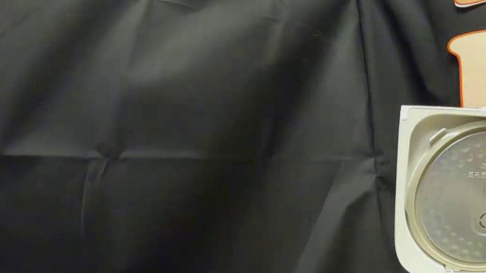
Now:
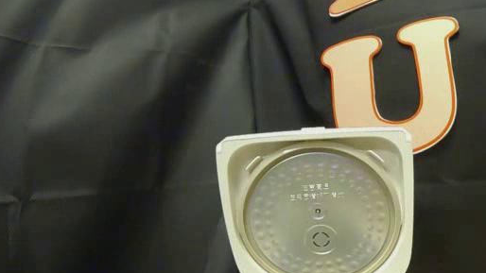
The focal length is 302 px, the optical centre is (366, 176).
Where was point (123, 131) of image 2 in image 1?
[235, 95]
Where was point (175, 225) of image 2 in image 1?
[280, 200]
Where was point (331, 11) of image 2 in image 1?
[456, 2]
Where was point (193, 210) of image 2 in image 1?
[301, 186]
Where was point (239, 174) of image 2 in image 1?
[419, 145]
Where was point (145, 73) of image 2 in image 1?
[260, 39]
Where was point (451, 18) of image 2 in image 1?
out of view
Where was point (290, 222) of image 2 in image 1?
[462, 200]
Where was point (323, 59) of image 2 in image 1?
[450, 47]
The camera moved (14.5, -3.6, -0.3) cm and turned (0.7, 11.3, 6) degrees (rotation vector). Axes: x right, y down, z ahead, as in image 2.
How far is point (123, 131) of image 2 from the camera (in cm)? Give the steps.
Same point in image 1: (235, 95)
Lens distortion: too large to triangulate
Depth by eye: about 51.4 cm
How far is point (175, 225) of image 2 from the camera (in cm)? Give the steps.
Same point in image 1: (280, 200)
Lens distortion: too large to triangulate
Depth by eye: about 60.8 cm
